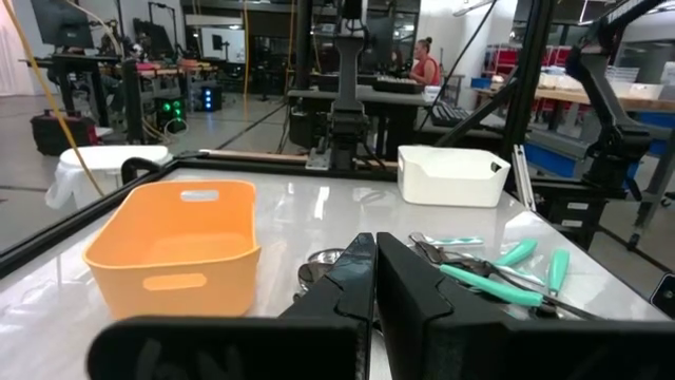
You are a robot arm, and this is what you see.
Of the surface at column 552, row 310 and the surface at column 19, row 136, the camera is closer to the surface at column 552, row 310.
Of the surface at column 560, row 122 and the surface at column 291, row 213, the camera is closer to the surface at column 291, row 213.
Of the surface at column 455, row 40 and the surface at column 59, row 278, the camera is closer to the surface at column 59, row 278.
